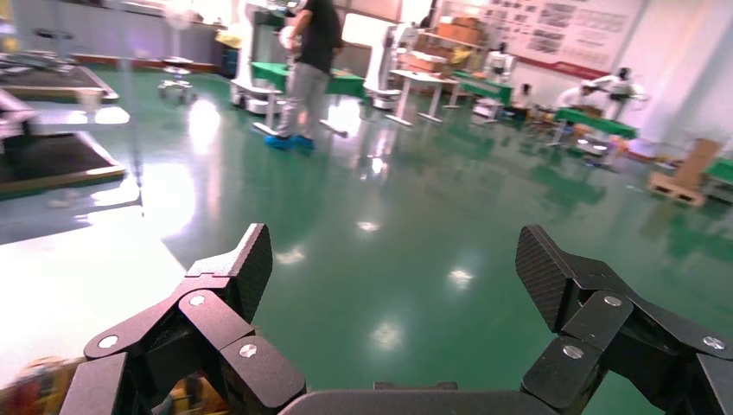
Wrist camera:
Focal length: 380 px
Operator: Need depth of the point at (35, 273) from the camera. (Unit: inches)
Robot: 33.2
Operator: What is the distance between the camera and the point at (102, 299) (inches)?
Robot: 32.2
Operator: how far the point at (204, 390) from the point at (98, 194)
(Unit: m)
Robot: 1.954
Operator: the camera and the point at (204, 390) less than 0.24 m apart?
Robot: no
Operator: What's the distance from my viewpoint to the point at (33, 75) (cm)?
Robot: 166.4
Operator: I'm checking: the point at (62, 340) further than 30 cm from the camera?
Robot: yes
